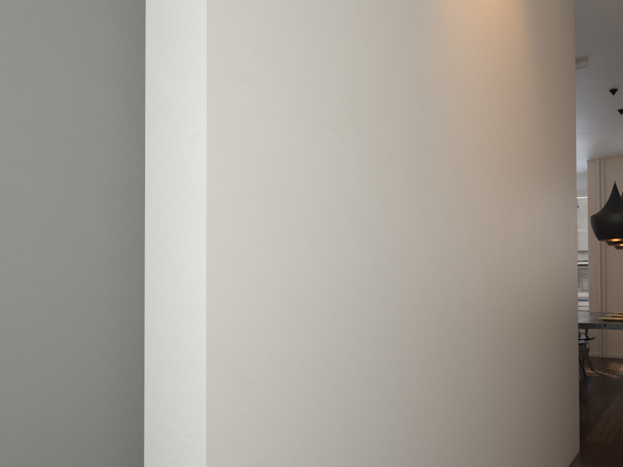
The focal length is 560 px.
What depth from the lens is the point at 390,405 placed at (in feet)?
4.06

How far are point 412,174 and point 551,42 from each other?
1.95m

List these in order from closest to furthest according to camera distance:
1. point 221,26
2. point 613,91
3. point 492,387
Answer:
1. point 221,26
2. point 492,387
3. point 613,91

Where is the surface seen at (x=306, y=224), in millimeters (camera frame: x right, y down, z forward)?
(-10, -16, 1004)

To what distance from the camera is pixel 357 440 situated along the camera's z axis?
3.64ft

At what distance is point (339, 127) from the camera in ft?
3.67

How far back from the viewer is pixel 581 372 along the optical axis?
5.91 m

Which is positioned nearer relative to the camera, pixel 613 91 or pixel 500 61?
pixel 500 61

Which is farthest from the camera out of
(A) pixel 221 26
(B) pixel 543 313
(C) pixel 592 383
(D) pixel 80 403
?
(C) pixel 592 383

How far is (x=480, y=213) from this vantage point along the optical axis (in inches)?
72.3

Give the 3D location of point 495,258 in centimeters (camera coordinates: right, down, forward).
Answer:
(65, 9, 195)

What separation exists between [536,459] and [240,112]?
2.18 metres

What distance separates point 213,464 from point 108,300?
3.81 feet

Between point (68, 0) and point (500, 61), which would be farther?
point (500, 61)

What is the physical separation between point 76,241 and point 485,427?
1449mm

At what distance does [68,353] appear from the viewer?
1.67 meters

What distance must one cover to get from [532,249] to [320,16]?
1694 mm

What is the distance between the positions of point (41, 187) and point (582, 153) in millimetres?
7486

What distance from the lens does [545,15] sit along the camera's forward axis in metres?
2.78

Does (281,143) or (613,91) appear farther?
(613,91)

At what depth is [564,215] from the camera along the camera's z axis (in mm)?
3053

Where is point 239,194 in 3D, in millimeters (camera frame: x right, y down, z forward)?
(-110, -59, 861)

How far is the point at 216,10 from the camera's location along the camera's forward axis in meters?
0.85
